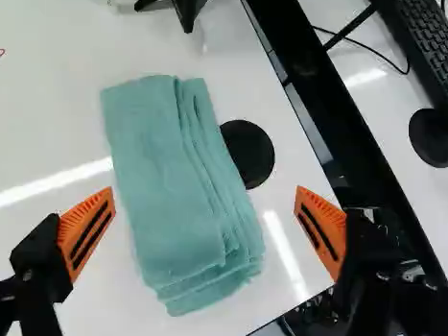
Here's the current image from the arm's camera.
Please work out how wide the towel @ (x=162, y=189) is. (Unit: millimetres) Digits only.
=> 135
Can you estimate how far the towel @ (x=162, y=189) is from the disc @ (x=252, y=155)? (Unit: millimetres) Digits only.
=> 122
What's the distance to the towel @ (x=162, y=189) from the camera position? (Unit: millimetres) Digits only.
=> 254
